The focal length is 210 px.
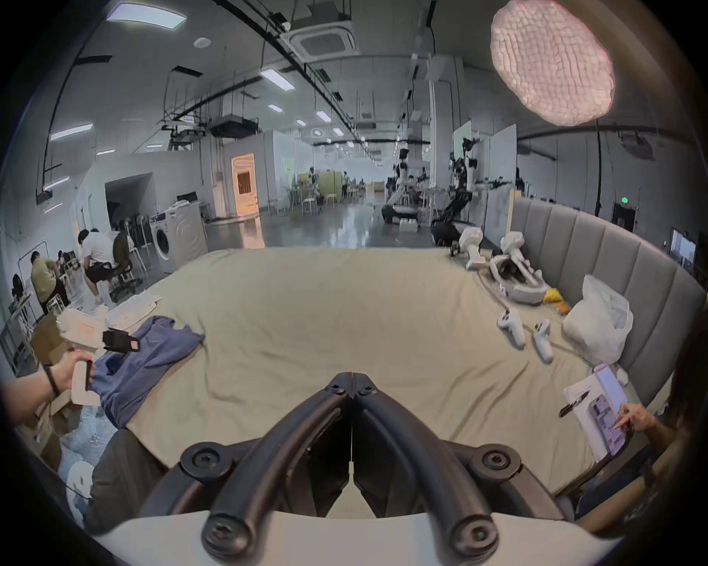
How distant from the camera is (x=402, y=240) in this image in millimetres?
3060

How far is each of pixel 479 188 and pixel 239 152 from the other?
762.4cm

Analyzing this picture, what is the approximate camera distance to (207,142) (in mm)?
5014

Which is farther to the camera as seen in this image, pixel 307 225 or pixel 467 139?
pixel 307 225

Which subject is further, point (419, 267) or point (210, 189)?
point (210, 189)

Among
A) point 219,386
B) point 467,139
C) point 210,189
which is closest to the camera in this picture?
point 219,386

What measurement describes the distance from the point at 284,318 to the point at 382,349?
0.294m

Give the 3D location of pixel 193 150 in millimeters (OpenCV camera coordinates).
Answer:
(-5720, -4753, 4982)

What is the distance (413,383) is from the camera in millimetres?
378

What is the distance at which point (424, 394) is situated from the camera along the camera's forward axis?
35.5cm

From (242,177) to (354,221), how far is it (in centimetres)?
516.0

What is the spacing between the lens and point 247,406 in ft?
1.064

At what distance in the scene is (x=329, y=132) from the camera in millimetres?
6212

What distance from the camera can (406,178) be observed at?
3591mm

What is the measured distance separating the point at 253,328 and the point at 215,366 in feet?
0.527

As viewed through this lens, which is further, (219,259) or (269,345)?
(219,259)

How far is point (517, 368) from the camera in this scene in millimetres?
368

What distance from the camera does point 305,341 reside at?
50.0 centimetres

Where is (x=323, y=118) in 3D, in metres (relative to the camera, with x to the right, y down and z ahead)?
(-1.094, -5.824, 5.853)

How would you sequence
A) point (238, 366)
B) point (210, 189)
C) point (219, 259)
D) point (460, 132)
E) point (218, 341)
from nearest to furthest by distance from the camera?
point (238, 366) → point (218, 341) → point (219, 259) → point (460, 132) → point (210, 189)

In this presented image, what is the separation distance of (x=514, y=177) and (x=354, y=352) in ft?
9.189

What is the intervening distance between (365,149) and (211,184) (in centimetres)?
554.7

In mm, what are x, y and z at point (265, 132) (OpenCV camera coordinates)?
(-3007, -5142, 5490)
